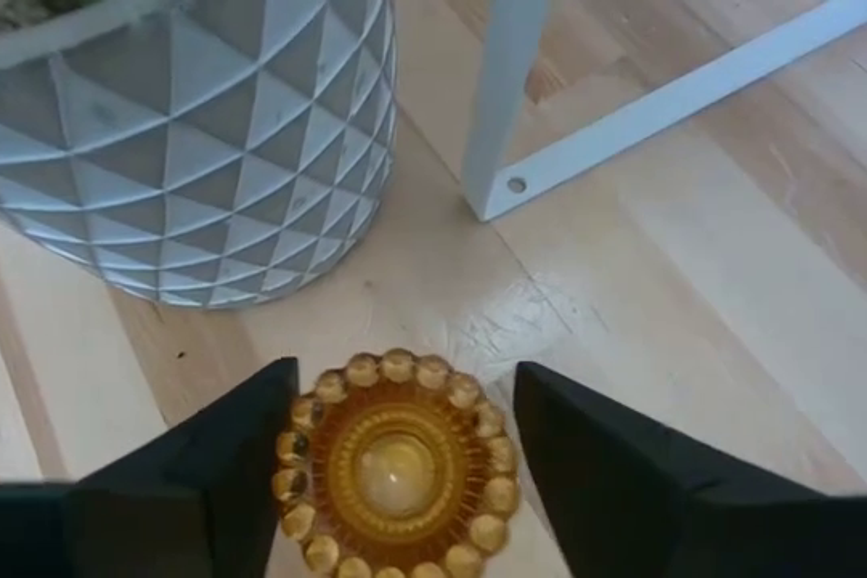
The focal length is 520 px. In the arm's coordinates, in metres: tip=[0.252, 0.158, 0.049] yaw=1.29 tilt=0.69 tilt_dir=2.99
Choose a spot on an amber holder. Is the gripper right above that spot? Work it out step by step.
Amber holder: at (395, 463)
Where the gripper would land: (408, 379)
Offset right in the picture ~ -0.002 m
Offset up in the picture ~ -0.017 m
Picture right, in the arm's axes = (cos(yaw), sin(yaw)) = (cos(1.29), sin(1.29)) = (0.277, 0.961)
Picture up, in the arm's axes = (-sin(yaw), cos(yaw)) = (-0.961, 0.277)
Move = offset right * picture right + offset up * picture up = -0.002 * (0.277, 0.961) + (-0.017) * (-0.961, 0.277) = (0.016, -0.007) m
New position = tip + move = (0.252, 0.158) + (0.016, -0.007) = (0.268, 0.151) m
Distance to move = sqrt(0.016**2 + (-0.007)**2) = 0.017 m
Lined up (within 0.02 m)? 0.017 < 0.02, so yes
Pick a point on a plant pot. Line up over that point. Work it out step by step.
Plant pot: at (151, 143)
Where the gripper would land: (408, 379)
Offset right in the picture ~ -0.042 m
Offset up in the picture ~ 0.035 m
Picture right, in the arm's axes = (cos(yaw), sin(yaw)) = (cos(1.29), sin(1.29)) = (0.277, 0.961)
Picture up, in the arm's axes = (-sin(yaw), cos(yaw)) = (-0.961, 0.277)
Move = offset right * picture right + offset up * picture up = -0.042 * (0.277, 0.961) + 0.035 * (-0.961, 0.277) = (-0.045, -0.031) m
New position = tip + move = (0.252, 0.158) + (-0.045, -0.031) = (0.207, 0.127) m
Distance to move = sqrt((-0.045)**2 + (-0.031)**2) = 0.055 m
Already lined up (within 0.02 m)? 0.055 >= 0.02, so no
